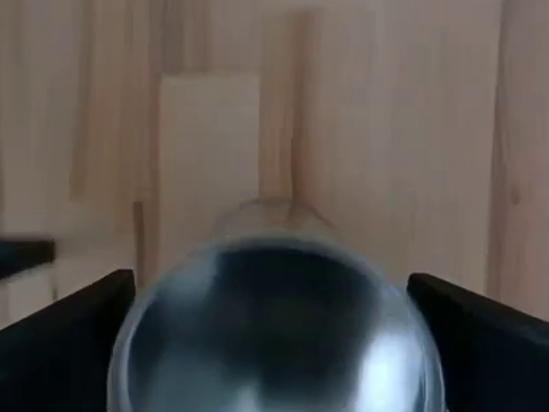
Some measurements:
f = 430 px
- camera range to the can at (275, 342) (centimeters): 8
- camera range to the point at (130, 153) (centimeters): 18
- camera range to the point at (21, 45) (centimeters): 17
- camera range to the point at (493, 349) (centimeters): 8
- camera range to the point at (120, 263) (centimeters): 18
- camera range to the point at (52, 402) (centimeters): 6
